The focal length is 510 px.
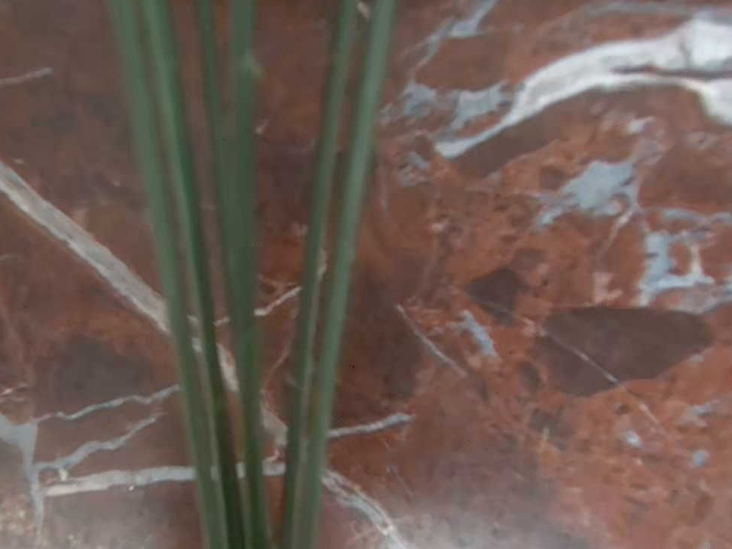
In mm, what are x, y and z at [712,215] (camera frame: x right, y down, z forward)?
(56, -8, 98)

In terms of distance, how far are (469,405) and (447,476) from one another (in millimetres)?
13

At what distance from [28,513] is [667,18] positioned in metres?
0.139

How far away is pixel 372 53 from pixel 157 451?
0.251ft

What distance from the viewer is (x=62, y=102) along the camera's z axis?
3.29 inches

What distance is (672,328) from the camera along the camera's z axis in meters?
0.099

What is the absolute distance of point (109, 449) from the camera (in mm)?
88

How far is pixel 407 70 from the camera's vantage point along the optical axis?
3.56 inches

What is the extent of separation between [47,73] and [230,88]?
3.2cm

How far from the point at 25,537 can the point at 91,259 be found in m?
0.055

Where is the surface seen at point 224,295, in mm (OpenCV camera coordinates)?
(-26, 4, 89)

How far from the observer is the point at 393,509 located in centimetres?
9.5

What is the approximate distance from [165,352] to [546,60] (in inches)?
3.11

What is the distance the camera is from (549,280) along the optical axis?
9.6cm

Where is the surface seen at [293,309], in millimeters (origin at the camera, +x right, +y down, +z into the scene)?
(-13, 6, 90)

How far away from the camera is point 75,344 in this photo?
0.086 meters

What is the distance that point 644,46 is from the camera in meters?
0.095

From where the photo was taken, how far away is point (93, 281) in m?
0.086
